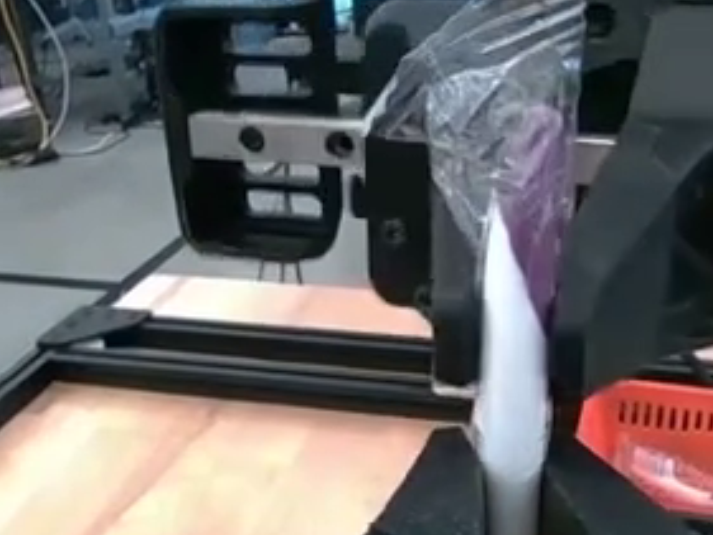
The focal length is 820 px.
* **the surface at <95, 389> depth (from camera):** 59 cm
* **camera depth of the surface at <128, 87>:** 472 cm
* **estimated 3D distance, the surface at <95, 389> to the surface at <97, 140>:** 418 cm
* **sensor-to-surface at <97, 140> distance:** 453 cm
* **the surface at <36, 44> distance to camera:** 445 cm
* **closest to lens, the surface at <216, 470> or the surface at <201, 302>:** the surface at <216, 470>
* **the surface at <57, 51> depth value:** 438 cm
